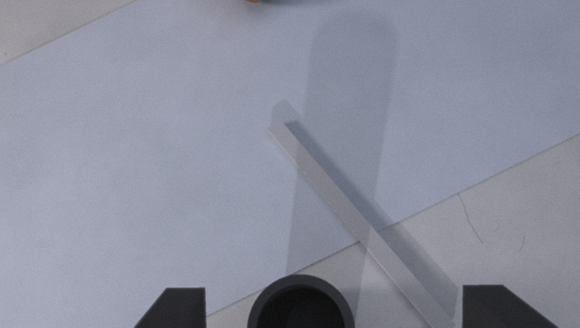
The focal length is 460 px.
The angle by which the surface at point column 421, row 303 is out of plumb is 90 degrees.
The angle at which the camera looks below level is 69 degrees.
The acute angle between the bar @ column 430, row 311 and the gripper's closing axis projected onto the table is 53 degrees.
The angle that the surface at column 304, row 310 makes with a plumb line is 90 degrees.
